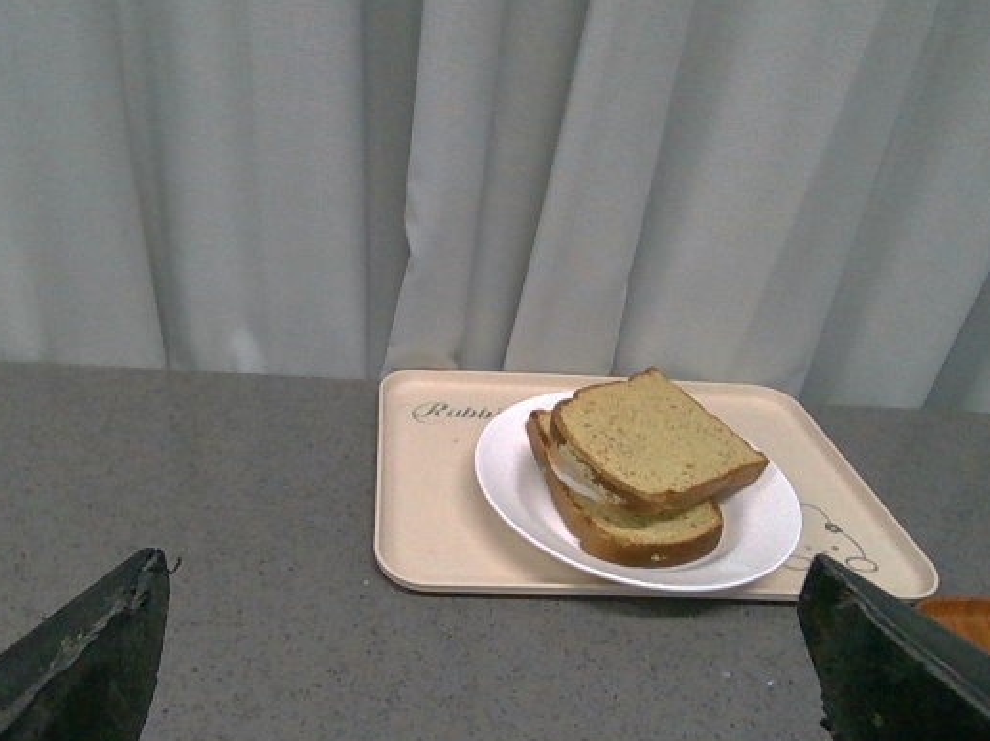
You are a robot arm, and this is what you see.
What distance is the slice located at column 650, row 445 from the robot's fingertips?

43.5 cm.

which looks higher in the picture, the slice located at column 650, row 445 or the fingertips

The slice located at column 650, row 445.

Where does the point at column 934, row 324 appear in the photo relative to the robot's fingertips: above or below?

Above.

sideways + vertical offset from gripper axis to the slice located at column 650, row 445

Right by 15.3 cm; down by 19.3 cm.

